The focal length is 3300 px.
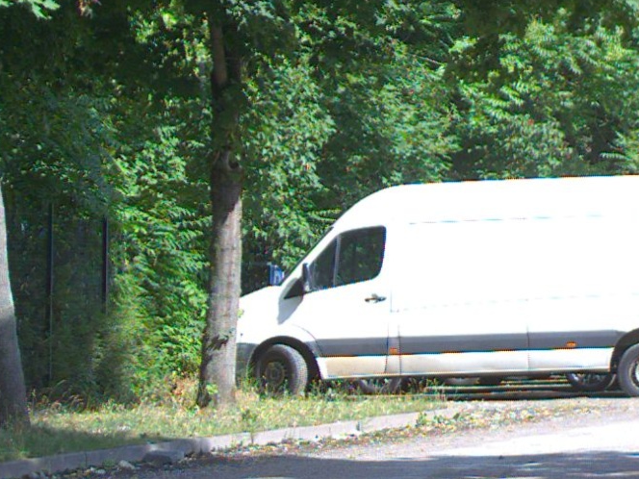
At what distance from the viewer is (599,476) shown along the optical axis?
2169cm

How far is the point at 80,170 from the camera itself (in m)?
36.4

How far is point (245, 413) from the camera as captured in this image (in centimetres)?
2839

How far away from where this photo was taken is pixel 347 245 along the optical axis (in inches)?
1565

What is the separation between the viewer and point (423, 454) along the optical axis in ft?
81.0

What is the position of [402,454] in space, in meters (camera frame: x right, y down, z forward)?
(0.62, 1.60, 24.65)

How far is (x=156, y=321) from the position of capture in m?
36.4

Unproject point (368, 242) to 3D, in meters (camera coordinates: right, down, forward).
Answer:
(0.59, 0.04, 39.83)

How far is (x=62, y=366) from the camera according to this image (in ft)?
105

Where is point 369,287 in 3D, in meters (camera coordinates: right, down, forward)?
(0.60, 0.57, 39.66)

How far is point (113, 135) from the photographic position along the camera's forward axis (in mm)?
36919

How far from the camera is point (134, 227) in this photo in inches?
1429
